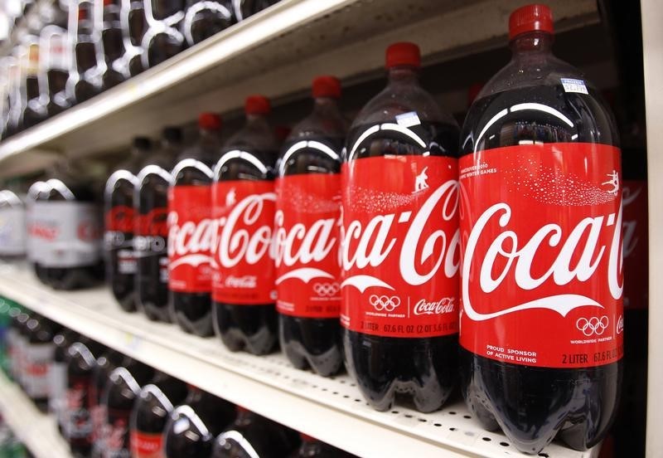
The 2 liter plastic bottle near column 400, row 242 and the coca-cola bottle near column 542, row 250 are 11 cm apart.
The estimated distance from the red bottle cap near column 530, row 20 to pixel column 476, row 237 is 16 cm.
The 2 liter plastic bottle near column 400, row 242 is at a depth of 43 cm.
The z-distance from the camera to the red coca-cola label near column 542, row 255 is 37 cm.
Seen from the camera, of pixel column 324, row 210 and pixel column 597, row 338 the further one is pixel column 324, row 210.
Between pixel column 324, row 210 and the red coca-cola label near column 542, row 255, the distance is 22 cm.
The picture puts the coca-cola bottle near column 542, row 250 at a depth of 37 cm.
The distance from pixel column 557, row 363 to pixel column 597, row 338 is 3 cm.
